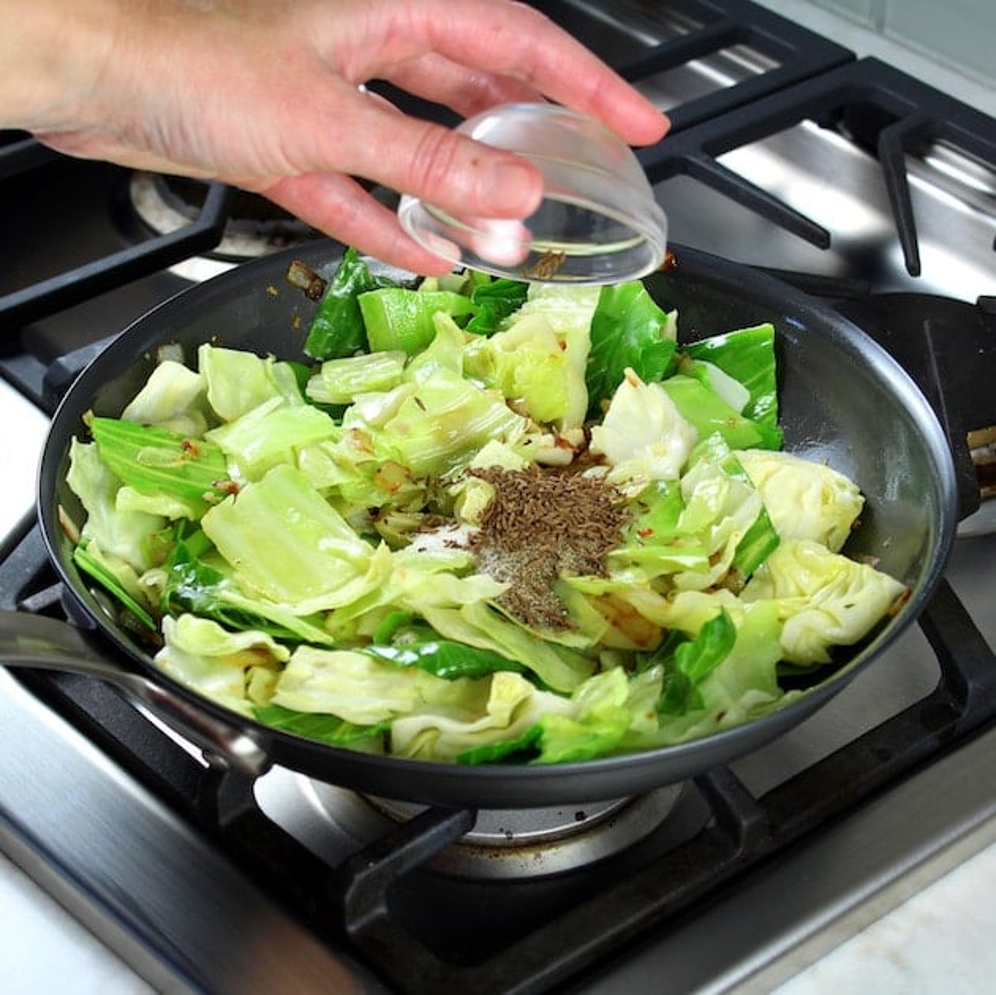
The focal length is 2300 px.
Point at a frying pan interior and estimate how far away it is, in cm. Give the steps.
Location: (709, 299)
Opposite edges: (38, 495), (955, 495)
Size in the image = 955 − 38 = 917 px
Real size ≈ 29.1 cm
Distance = focal length × real size ÷ size in the image = 2300 × 29.1 ÷ 917 = 73.0 cm
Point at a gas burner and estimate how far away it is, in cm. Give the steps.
Location: (487, 834)
Opposite edges: (260, 805), (658, 828)
Size in the image = √((658 − 260)² + (828 − 805)²) = 399 px
Real size ≈ 11.8 cm
Distance = focal length × real size ÷ size in the image = 2300 × 11.8 ÷ 399 = 68.0 cm
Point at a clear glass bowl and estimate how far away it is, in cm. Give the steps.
Location: (569, 211)
Opposite edges: (399, 204), (661, 211)
Size in the image = √((661 − 399)² + (211 − 204)²) = 262 px
Real size ≈ 7.8 cm
Distance = focal length × real size ÷ size in the image = 2300 × 7.8 ÷ 262 = 68.5 cm
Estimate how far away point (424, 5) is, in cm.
68.5
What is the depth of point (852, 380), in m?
0.740
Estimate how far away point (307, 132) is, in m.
0.631
